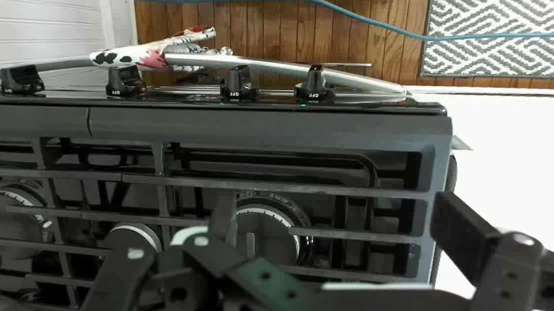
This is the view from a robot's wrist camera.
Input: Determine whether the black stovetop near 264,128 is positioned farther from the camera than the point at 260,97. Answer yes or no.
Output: no
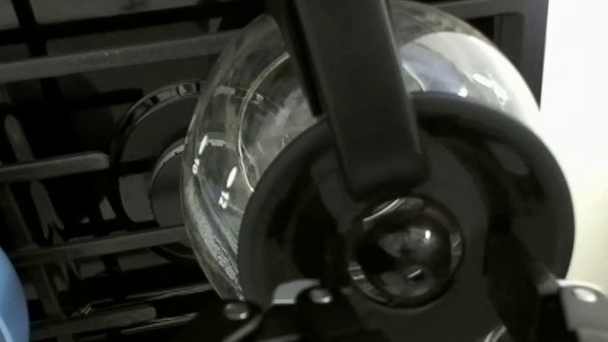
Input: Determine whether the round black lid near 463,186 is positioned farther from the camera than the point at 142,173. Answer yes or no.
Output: no
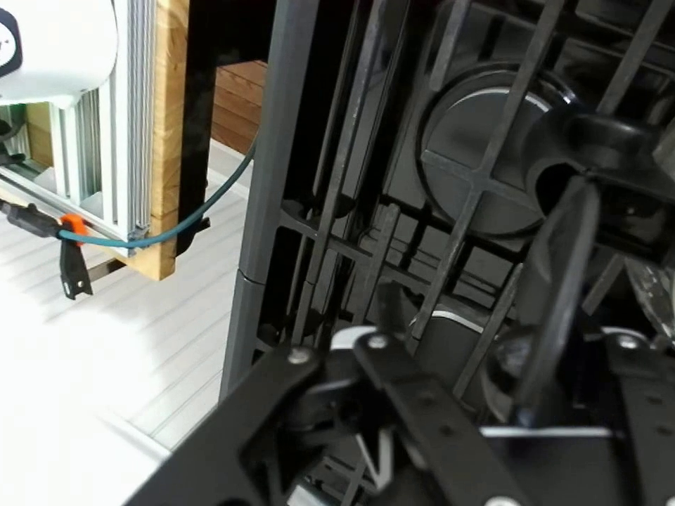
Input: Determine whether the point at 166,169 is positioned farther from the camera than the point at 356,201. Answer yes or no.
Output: yes
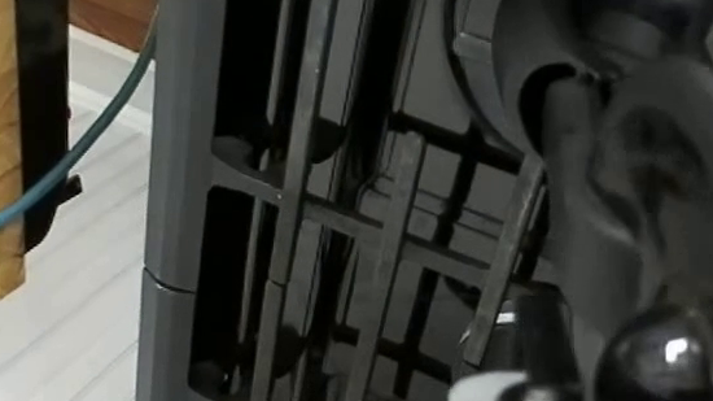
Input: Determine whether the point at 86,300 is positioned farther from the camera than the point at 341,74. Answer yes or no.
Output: yes
